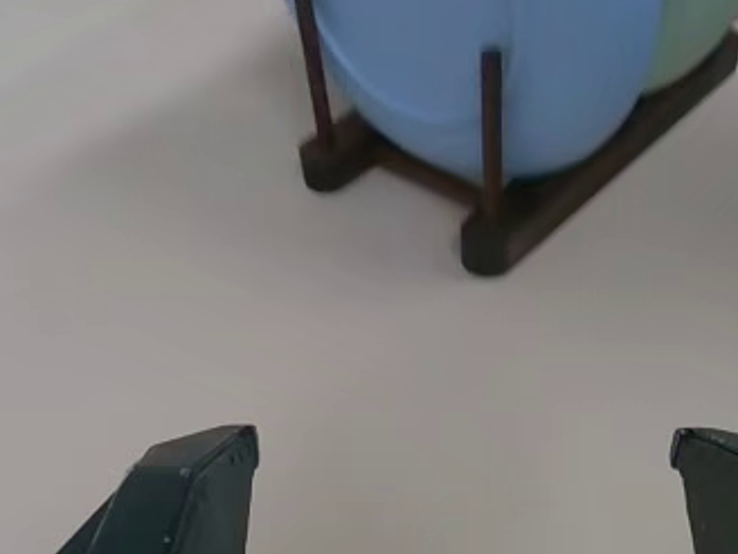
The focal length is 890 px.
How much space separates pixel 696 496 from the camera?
0.10m

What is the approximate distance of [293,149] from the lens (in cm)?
42.9

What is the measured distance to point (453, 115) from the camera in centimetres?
34.6

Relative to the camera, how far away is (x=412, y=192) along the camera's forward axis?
0.40 meters

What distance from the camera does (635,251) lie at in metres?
0.36

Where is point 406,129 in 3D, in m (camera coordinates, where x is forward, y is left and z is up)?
(0.368, -0.015, 0.059)

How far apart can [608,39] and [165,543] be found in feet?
0.88

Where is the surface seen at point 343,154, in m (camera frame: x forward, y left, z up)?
(0.397, 0.011, 0.053)

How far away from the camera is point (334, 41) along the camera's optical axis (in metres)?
0.37

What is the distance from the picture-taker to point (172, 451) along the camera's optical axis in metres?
0.08

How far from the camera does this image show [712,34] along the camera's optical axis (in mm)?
355

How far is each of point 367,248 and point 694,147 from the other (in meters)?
0.16

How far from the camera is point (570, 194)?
365 mm

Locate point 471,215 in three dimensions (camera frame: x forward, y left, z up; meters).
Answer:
(0.356, -0.040, 0.024)
